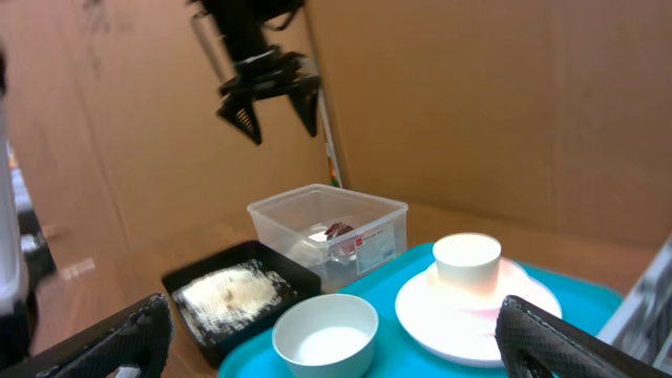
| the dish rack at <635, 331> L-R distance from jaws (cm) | 24.4 to the right |
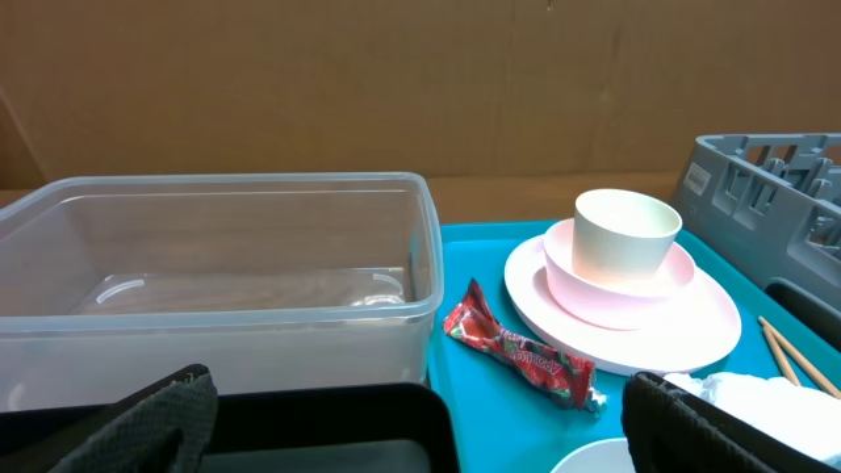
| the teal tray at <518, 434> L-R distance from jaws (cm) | 6.0 to the right |
